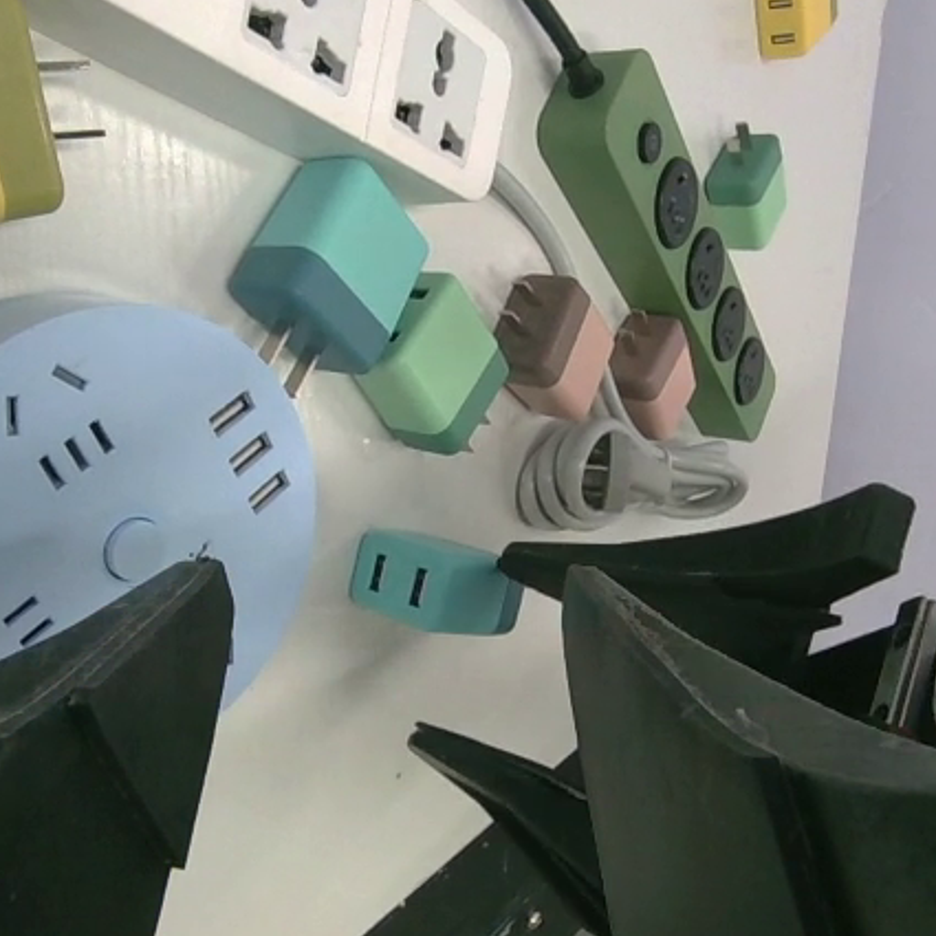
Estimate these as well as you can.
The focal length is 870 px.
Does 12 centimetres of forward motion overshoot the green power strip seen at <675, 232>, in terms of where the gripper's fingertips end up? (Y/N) N
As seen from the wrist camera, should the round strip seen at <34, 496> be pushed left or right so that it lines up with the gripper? right
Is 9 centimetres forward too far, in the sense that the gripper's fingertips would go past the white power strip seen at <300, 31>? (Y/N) N
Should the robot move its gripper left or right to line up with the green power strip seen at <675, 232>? right
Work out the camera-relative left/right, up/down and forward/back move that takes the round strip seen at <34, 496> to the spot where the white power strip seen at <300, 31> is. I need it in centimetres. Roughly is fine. right 5 centimetres, up 11 centimetres and forward 3 centimetres
